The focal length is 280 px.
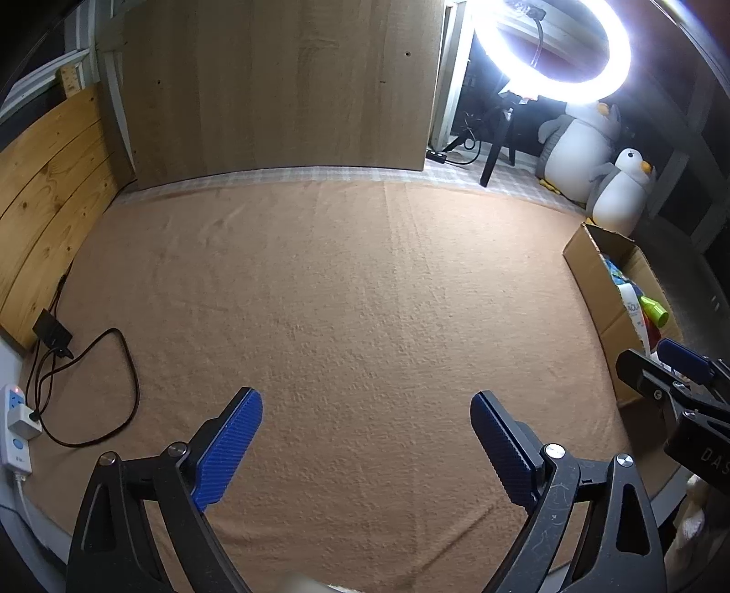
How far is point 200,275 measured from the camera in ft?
0.921

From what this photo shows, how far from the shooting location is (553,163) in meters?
0.448

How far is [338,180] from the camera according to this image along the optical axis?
1.327ft

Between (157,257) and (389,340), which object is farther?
(157,257)

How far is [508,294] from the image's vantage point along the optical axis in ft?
0.984

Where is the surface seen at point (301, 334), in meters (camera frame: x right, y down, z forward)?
(-0.060, 0.021, 0.253)

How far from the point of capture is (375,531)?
16.4 cm

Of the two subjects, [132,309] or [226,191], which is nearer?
[132,309]

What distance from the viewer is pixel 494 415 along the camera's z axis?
9.0 centimetres

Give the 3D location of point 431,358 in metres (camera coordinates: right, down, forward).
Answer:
(0.059, 0.044, 0.249)

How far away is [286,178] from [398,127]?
0.660 feet

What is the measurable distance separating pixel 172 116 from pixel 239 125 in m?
0.138

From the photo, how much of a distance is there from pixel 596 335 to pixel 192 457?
415 millimetres

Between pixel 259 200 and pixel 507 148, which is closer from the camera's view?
pixel 259 200

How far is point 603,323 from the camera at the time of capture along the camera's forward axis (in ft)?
0.871

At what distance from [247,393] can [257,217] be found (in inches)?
11.86

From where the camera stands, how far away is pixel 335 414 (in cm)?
21.5
